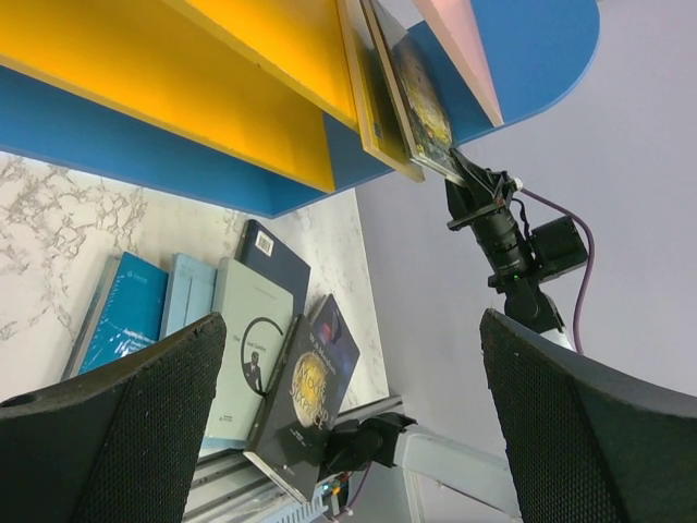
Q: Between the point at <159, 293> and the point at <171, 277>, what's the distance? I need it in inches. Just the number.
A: 0.9
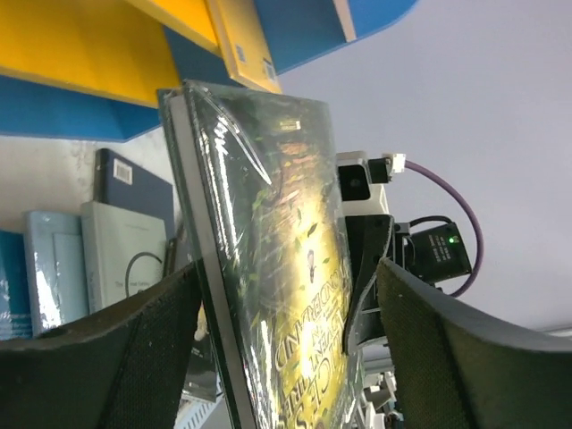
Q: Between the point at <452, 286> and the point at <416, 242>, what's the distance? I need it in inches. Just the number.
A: 21.2
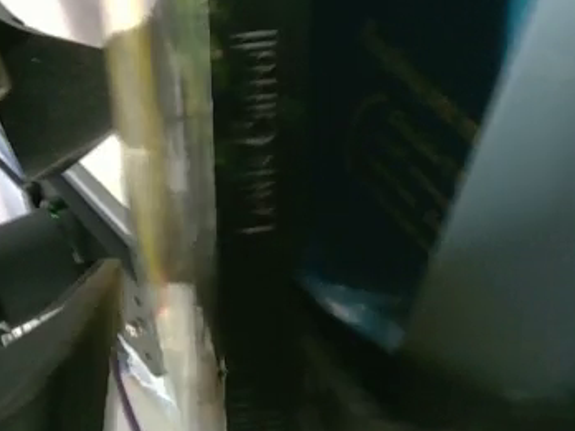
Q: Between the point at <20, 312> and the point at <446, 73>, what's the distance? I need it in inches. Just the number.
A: 12.6
